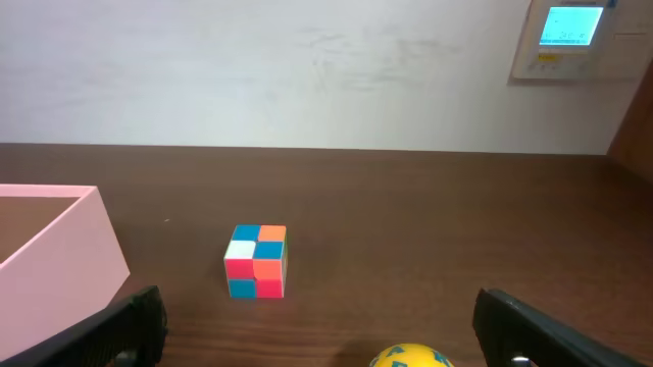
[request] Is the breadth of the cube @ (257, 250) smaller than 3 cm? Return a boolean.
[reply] False
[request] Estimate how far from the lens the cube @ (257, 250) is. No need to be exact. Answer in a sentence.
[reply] From the look of it, the cube @ (257, 250) is 30 cm from the camera.
